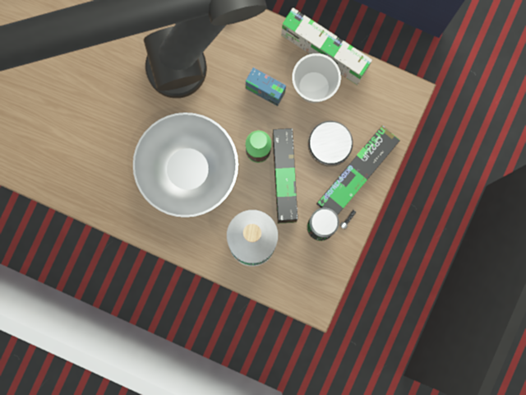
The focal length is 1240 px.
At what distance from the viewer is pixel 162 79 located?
7.389 ft

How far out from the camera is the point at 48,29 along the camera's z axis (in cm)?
187.8

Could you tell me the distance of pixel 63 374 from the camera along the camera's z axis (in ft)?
10.50

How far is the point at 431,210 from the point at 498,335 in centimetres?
102.7

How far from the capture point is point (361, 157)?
2.34 meters

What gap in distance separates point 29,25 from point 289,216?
0.64 meters

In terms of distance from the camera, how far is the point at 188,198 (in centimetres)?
235.3

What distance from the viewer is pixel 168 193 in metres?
2.35

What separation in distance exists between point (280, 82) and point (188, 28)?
308 millimetres

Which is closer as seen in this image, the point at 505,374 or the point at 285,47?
the point at 285,47

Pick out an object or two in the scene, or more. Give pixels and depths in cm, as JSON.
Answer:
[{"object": "cup", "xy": [316, 77], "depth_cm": 238.4}, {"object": "bowl", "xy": [185, 164], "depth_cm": 236.7}]

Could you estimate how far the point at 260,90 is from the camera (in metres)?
2.31

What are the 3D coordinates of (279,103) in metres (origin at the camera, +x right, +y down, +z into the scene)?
(0.032, -0.181, 2.383)

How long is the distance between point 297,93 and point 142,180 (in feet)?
1.12

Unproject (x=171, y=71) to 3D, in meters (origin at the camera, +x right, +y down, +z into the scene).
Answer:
(-0.166, -0.228, 2.243)

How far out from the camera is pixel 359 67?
90.22 inches

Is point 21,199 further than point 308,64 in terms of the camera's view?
Yes
